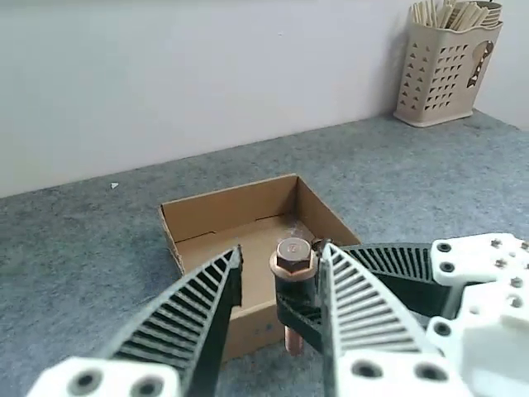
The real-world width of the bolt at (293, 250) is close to 1.3 cm.
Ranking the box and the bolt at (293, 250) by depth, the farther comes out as the box.
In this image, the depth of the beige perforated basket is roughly 54.4 cm.
